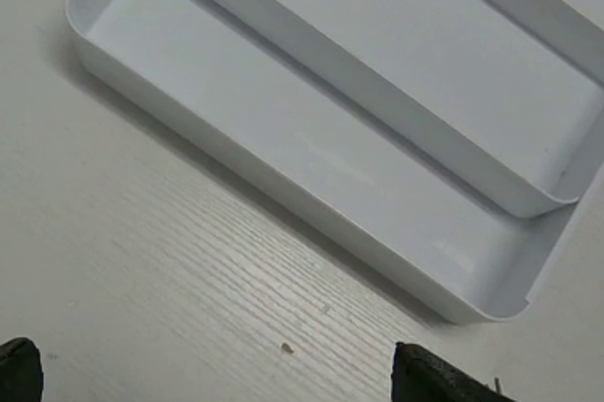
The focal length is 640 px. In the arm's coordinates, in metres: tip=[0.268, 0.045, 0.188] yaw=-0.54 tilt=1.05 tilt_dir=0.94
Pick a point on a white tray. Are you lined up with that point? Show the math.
White tray: at (171, 50)
Going straight down, the gripper lands at: (175, 369)
Offset right in the image ≈ -0.006 m
Offset up in the image ≈ 0.171 m
Image right, in the arm's axes = (cos(yaw), sin(yaw)) = (cos(-0.54), sin(-0.54)) = (0.858, -0.514)
Image up, in the arm's axes = (-sin(yaw), cos(yaw)) = (0.514, 0.858)
Move = offset right · image right + offset up · image up = -0.006 · (0.858, -0.514) + 0.171 · (0.514, 0.858) = (0.083, 0.150) m
Target = tip + move = (0.268, 0.045) + (0.083, 0.150) = (0.351, 0.195) m
Length of the move = √(0.083² + 0.150²) = 0.171 m
Lined up (within 0.02 m)? 0.171 ≥ 0.02, so no
